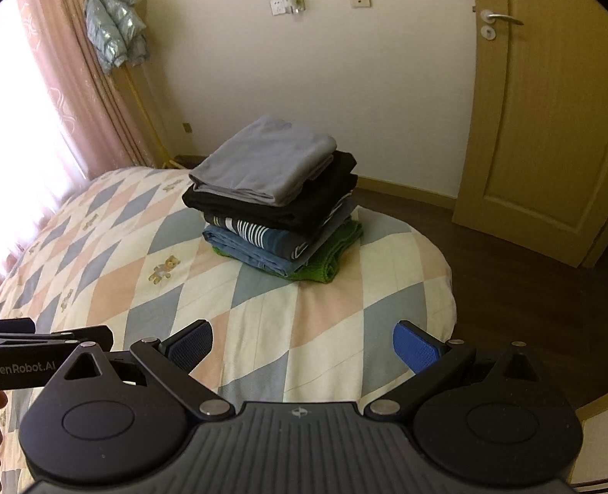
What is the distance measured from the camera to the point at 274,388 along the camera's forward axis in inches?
15.66

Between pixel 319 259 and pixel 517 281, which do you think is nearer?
pixel 319 259

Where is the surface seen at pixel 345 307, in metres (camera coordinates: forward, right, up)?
(0.471, 0.069, -0.100)

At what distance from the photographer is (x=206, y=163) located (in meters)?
0.50

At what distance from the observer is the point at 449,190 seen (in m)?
1.34

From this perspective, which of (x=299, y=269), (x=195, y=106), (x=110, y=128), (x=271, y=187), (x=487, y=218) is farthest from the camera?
(x=195, y=106)

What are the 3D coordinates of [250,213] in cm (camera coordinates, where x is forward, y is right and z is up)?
(45.9, -8.6, 5.4)

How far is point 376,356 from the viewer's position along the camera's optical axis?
0.40 m

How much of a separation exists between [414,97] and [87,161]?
6.271ft

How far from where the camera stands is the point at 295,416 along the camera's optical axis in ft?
0.18

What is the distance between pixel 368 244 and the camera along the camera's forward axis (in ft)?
1.86

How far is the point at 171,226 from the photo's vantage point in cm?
67.8

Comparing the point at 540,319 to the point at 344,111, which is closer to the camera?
the point at 540,319

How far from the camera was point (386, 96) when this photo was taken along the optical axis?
3.796ft

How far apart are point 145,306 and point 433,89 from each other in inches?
51.16

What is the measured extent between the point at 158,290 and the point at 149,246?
14.0cm

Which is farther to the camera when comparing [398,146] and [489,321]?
[398,146]

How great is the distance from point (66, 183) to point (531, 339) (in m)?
2.56

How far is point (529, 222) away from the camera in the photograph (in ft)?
3.40

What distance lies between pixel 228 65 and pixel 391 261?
1485 millimetres

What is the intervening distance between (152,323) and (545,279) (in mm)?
1511

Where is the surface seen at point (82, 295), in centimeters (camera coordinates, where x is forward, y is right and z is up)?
(54.5, -54.2, -11.0)

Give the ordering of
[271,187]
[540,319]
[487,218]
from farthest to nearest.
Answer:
[487,218] > [540,319] > [271,187]
